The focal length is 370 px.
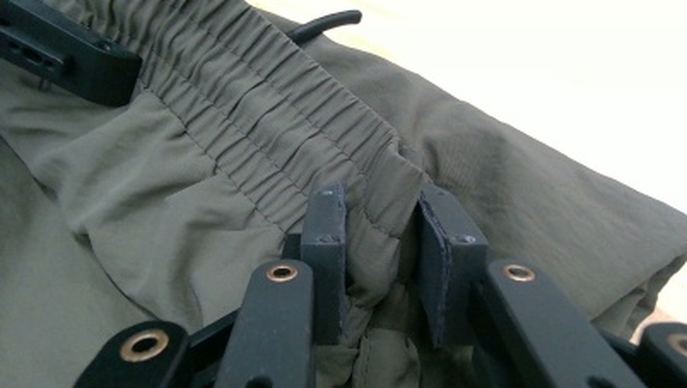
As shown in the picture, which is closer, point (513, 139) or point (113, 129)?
point (513, 139)

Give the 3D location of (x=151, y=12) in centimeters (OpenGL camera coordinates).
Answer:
(-6.3, 5.9, -12.1)

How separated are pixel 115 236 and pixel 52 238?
4.2cm

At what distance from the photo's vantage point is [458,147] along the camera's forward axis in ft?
0.369

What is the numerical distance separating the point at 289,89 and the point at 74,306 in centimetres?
9.9

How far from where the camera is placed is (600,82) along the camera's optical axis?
187 mm

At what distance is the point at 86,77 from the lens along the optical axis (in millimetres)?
111

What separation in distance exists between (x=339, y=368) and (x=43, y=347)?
0.311 ft

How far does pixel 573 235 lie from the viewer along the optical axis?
0.308ft

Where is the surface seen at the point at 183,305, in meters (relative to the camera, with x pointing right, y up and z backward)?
(-0.045, -0.031, -0.105)

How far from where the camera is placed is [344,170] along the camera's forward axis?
0.103m

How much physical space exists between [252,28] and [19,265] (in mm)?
125

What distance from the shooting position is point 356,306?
9.2 centimetres

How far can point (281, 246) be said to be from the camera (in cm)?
10.6

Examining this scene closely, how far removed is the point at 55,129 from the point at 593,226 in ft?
0.629

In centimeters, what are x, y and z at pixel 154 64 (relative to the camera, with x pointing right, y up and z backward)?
(-6.7, 4.6, -13.2)

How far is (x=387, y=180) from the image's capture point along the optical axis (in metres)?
0.089

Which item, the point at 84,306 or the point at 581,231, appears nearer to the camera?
the point at 581,231

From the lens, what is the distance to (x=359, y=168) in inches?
3.99

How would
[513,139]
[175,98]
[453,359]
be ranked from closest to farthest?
[453,359]
[513,139]
[175,98]

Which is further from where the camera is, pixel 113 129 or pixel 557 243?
pixel 113 129

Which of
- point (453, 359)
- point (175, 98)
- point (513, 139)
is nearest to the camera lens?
point (453, 359)

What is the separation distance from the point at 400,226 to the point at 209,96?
0.084 meters
